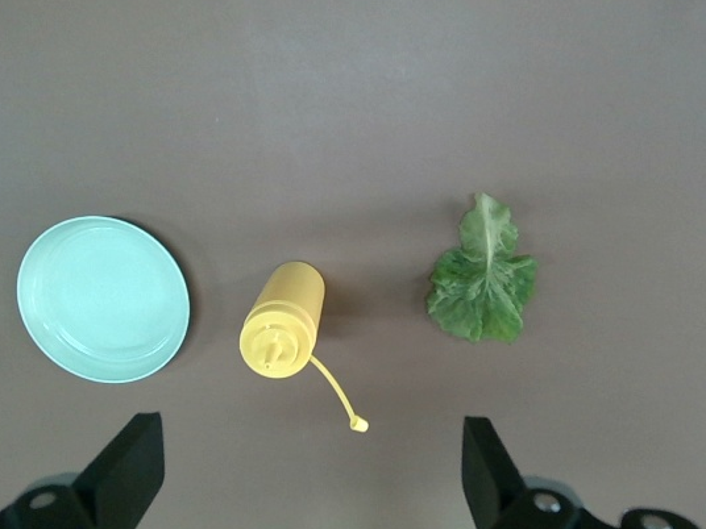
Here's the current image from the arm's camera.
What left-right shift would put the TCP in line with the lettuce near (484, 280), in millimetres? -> 159 millimetres to the right
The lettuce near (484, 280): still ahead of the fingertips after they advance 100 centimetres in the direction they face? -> no
